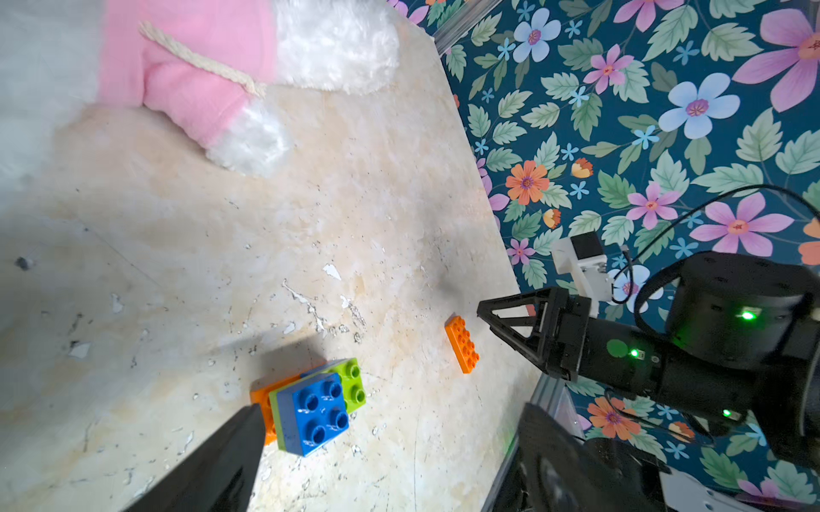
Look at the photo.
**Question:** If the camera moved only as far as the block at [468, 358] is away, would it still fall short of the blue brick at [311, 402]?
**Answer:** No

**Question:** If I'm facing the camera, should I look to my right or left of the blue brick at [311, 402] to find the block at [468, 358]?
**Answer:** Left

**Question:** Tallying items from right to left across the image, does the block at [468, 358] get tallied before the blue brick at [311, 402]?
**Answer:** Yes

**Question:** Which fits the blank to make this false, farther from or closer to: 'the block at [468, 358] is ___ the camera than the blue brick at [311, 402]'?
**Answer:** Closer to

